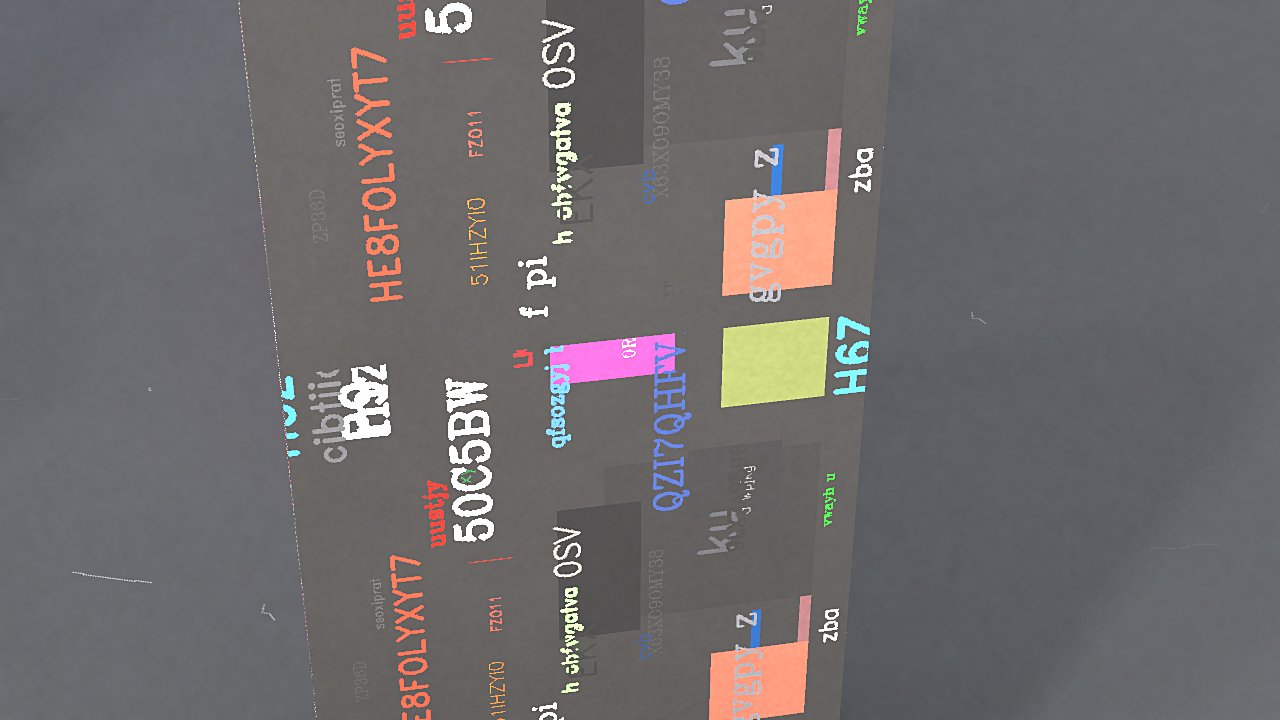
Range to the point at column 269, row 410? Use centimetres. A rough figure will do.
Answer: approximately 46 centimetres
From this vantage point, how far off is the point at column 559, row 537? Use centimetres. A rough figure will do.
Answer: approximately 28 centimetres
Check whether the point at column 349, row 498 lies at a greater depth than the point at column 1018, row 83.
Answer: no
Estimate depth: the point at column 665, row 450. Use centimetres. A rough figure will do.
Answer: approximately 27 centimetres
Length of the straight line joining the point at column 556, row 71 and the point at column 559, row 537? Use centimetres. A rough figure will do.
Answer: approximately 6 centimetres
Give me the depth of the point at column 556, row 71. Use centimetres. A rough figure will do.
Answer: approximately 24 centimetres
